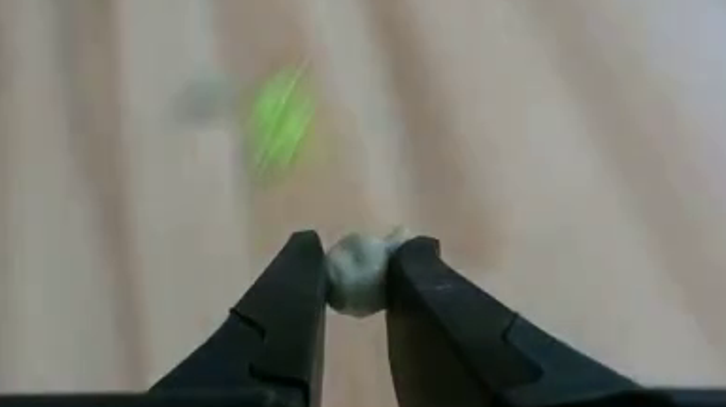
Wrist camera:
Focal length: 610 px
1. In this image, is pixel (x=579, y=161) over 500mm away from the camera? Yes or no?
No
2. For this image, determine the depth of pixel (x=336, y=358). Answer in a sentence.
The estimated depth of pixel (x=336, y=358) from the camera is 20.7cm.
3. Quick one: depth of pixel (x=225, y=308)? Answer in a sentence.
Seen from the camera, pixel (x=225, y=308) lies at a depth of 21.5cm.
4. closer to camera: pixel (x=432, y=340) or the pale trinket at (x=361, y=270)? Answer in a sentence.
When pixel (x=432, y=340) and the pale trinket at (x=361, y=270) are compared by distance to the camera, the closer is pixel (x=432, y=340).
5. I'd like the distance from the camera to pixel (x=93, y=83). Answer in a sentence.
From the lens, pixel (x=93, y=83) is about 25.5cm away.
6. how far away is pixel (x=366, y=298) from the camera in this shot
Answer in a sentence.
Looking through the camera, pixel (x=366, y=298) is about 10.5cm away.
